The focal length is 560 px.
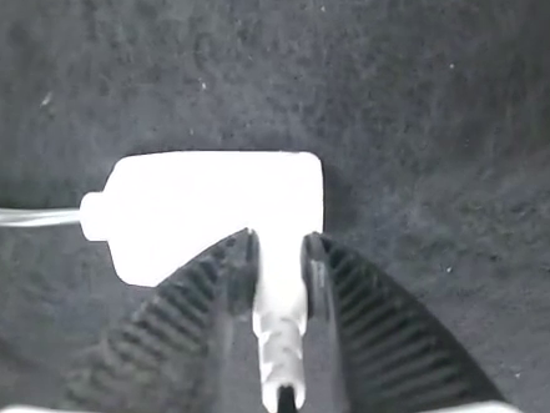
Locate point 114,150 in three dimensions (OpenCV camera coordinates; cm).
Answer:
(-3.7, -1.3, 13.2)

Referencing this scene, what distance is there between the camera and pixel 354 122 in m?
0.122

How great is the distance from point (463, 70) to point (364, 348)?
0.059 meters

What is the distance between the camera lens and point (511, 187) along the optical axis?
0.130 meters

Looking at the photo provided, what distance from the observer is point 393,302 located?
4.14 inches

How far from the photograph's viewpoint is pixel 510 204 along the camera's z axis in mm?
133

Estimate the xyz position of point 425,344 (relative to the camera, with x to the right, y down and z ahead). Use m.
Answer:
(0.025, 0.023, 0.094)

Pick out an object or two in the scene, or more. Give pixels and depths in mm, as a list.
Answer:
- white plug (283, 317): 122 mm
- socket (213, 210): 131 mm

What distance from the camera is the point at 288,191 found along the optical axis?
0.128m

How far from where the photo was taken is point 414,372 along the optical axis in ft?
0.292

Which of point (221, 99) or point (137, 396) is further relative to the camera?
point (221, 99)

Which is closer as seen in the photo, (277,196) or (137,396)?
(137,396)

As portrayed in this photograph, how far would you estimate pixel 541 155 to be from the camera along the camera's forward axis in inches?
4.86

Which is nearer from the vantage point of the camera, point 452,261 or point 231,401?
point 452,261

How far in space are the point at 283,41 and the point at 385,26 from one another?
2.0 centimetres

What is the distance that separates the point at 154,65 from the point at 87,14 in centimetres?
1.5

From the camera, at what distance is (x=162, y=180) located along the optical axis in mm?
131
